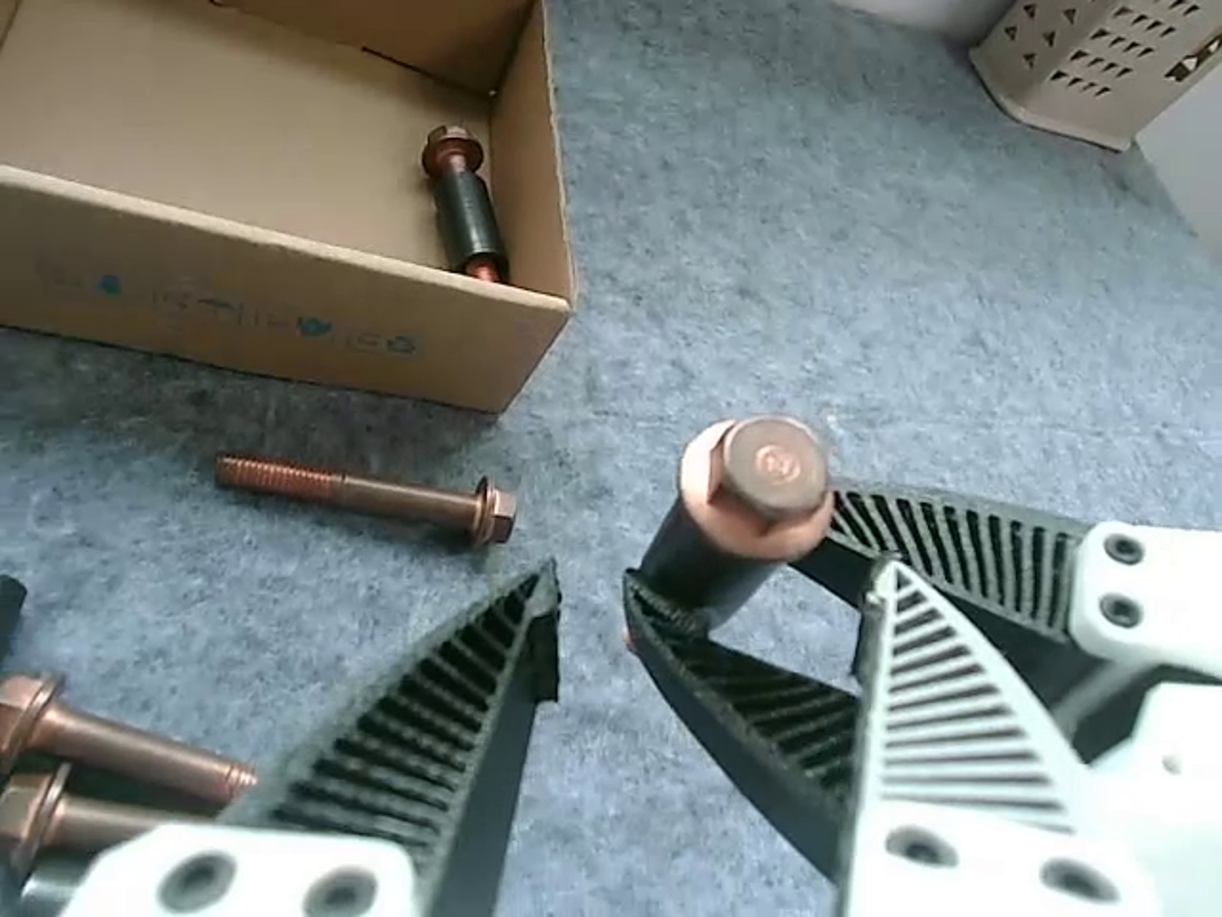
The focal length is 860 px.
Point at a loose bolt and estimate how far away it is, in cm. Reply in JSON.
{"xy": [365, 493], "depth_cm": 22.1}
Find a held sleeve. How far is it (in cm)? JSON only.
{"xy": [697, 551], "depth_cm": 11.5}
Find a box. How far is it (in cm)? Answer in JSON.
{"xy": [289, 316], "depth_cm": 21.4}
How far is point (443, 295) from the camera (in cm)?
21.3
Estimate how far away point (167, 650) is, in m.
0.190
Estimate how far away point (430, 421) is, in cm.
25.0
